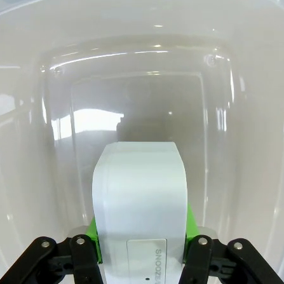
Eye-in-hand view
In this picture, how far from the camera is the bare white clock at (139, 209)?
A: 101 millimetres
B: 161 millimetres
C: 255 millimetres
A
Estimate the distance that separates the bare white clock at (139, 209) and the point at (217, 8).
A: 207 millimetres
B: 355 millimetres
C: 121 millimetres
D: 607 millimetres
C
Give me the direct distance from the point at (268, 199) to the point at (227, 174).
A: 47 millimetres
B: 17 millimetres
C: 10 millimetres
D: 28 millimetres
A
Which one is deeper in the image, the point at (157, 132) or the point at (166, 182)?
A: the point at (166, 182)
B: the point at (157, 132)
B
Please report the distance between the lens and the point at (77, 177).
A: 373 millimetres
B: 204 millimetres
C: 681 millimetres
B
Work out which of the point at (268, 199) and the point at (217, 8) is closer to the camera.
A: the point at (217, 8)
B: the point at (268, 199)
A
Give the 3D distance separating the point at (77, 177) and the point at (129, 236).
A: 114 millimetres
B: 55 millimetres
A
